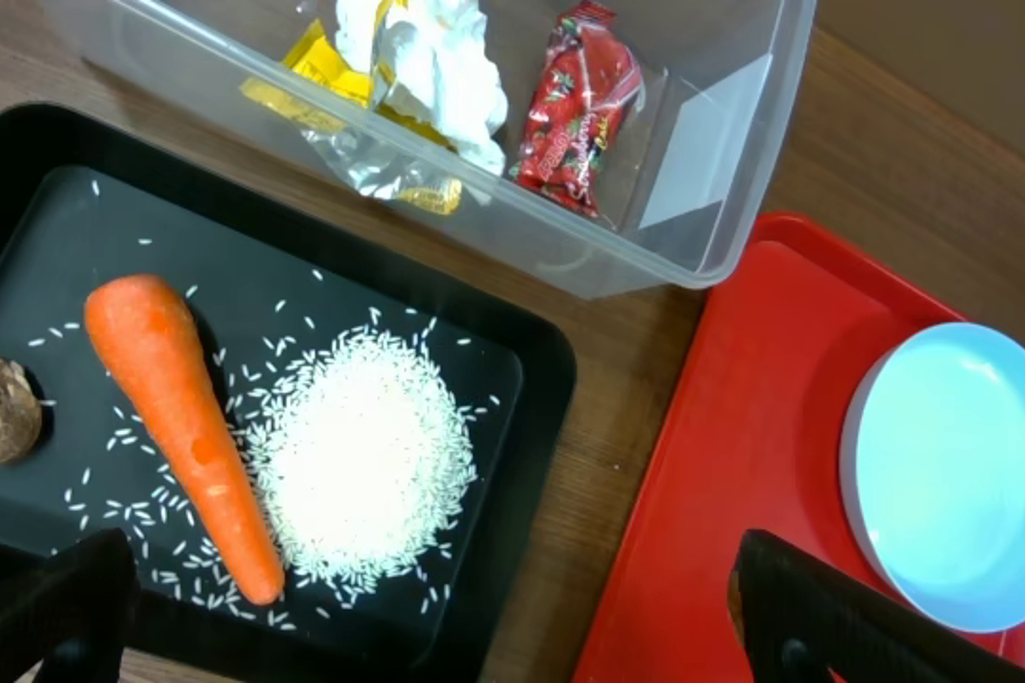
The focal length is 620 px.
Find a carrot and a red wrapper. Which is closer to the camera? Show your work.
Carrot: pixel (137, 313), depth ≈ 24.4 cm
Red wrapper: pixel (587, 88), depth ≈ 31.9 cm
Comparison: 24.4 < 31.9
Closer to the camera: carrot
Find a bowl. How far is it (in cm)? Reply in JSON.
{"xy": [942, 456], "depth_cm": 38.6}
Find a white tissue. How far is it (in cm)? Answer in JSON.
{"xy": [448, 93], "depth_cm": 28.7}
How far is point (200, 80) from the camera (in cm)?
25.0
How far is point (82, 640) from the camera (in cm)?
8.2
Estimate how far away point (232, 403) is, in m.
0.28
